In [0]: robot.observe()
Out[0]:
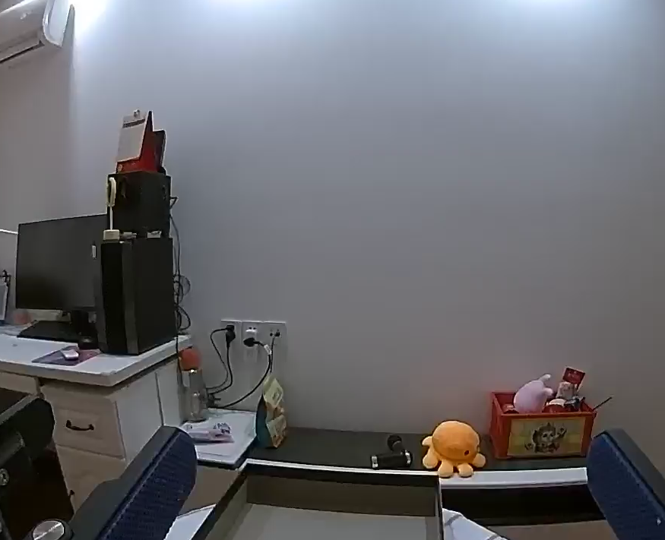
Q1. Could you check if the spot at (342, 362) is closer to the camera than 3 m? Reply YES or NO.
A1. YES.

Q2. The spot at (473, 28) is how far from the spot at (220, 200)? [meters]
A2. The spot at (220, 200) and the spot at (473, 28) are 1.11 m apart.

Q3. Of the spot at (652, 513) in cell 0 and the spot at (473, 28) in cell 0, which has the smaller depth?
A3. Looking at the spot at (652, 513) in cell 0 and the spot at (473, 28) in cell 0, the camera sits closer to the spot at (652, 513) in cell 0.

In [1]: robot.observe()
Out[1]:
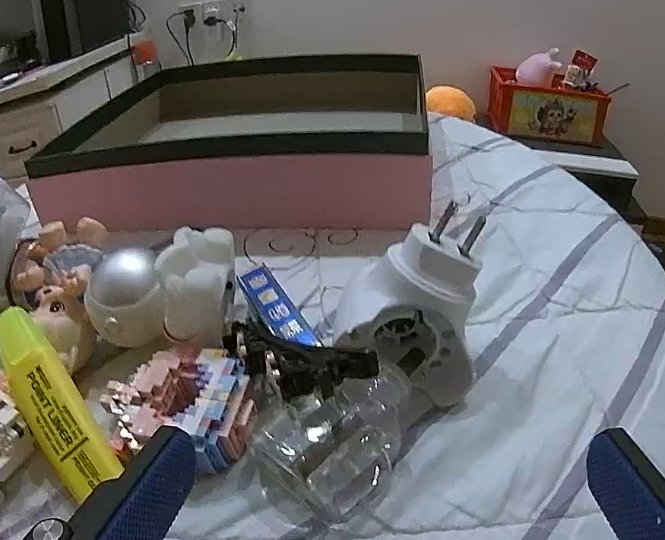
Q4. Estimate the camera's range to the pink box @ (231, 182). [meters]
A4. By my estimate, the pink box @ (231, 182) is 0.27 m from the camera.

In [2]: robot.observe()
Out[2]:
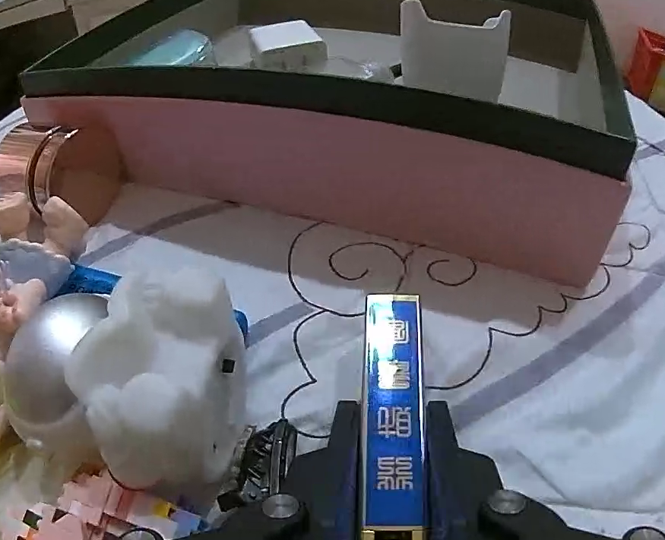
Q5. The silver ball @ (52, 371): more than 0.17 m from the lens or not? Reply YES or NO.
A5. NO.

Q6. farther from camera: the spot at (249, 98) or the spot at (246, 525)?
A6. Of the pair the spot at (249, 98) and the spot at (246, 525), the one farther out is the spot at (249, 98).

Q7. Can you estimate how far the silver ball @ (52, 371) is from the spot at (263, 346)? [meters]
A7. As the crow flies, the spot at (263, 346) to the silver ball @ (52, 371) is 0.06 m.

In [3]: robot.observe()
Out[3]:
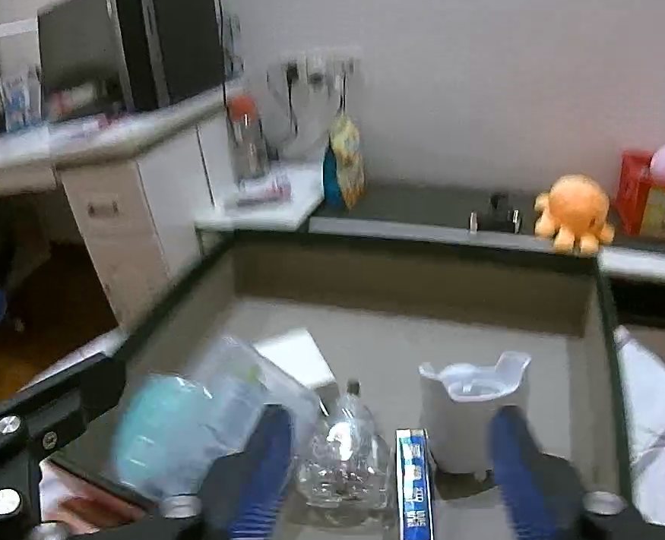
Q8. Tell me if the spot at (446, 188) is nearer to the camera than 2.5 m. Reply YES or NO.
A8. YES.

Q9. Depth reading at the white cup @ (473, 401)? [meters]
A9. From where the picture was taken, the white cup @ (473, 401) is about 0.20 m away.

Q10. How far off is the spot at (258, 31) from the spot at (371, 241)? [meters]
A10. Straight-line distance, the spot at (371, 241) to the spot at (258, 31): 1.18 m.

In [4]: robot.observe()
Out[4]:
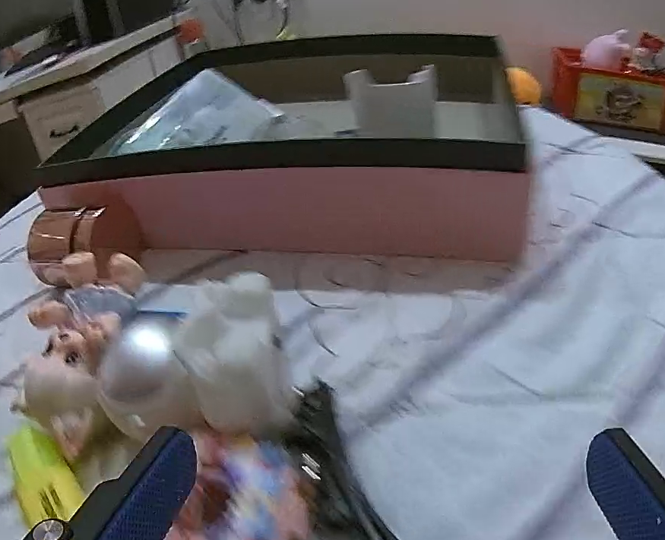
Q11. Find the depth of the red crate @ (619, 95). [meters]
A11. Looking through the camera, the red crate @ (619, 95) is about 0.98 m away.

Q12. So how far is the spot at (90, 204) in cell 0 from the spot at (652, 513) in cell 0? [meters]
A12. The straight-line distance between the spot at (90, 204) in cell 0 and the spot at (652, 513) in cell 0 is 2.05 m.

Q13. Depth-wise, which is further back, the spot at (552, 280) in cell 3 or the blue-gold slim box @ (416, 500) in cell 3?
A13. Depth comparison of the spot at (552, 280) in cell 3 and the blue-gold slim box @ (416, 500) in cell 3: the farther is the spot at (552, 280) in cell 3.

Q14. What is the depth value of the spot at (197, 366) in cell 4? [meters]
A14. Seen from the camera, the spot at (197, 366) in cell 4 lies at a depth of 0.13 m.

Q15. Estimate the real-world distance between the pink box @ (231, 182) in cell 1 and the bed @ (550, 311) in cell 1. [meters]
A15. The straight-line distance between the pink box @ (231, 182) in cell 1 and the bed @ (550, 311) in cell 1 is 0.19 m.

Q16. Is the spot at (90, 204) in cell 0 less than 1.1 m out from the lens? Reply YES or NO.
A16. NO.

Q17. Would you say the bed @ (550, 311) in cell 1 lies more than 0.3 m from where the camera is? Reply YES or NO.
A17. NO.

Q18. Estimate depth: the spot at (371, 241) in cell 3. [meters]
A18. Seen from the camera, the spot at (371, 241) in cell 3 lies at a depth of 0.34 m.

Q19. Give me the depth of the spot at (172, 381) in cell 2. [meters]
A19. The camera is separated from the spot at (172, 381) in cell 2 by 0.09 m.

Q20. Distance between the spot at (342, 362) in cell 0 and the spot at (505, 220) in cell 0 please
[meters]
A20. From the spot at (342, 362) in cell 0 to the spot at (505, 220) in cell 0 it is 0.74 m.

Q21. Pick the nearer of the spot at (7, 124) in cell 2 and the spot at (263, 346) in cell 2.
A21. Between the spot at (7, 124) in cell 2 and the spot at (263, 346) in cell 2, the lens is nearest to the spot at (263, 346) in cell 2.

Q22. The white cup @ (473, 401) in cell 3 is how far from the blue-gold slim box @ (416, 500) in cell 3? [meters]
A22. Measured point to point, the blue-gold slim box @ (416, 500) in cell 3 and the white cup @ (473, 401) in cell 3 are 0.05 m apart.

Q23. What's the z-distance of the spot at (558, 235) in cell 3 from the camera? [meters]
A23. The z-distance from the camera to the spot at (558, 235) in cell 3 is 0.96 m.

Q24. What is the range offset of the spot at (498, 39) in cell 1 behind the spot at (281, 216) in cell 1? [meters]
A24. The depth of the spot at (498, 39) in cell 1 minus the depth of the spot at (281, 216) in cell 1 comes out to 0.95 m.

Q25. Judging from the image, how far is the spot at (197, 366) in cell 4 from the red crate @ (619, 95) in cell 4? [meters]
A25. Straight-line distance, the spot at (197, 366) in cell 4 to the red crate @ (619, 95) in cell 4: 1.24 m.

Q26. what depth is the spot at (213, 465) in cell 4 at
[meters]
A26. The spot at (213, 465) in cell 4 lies at roughly 0.13 m from the camera.

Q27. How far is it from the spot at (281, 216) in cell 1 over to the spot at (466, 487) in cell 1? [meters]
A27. The direct distance between the spot at (281, 216) in cell 1 and the spot at (466, 487) in cell 1 works out to 0.19 m.

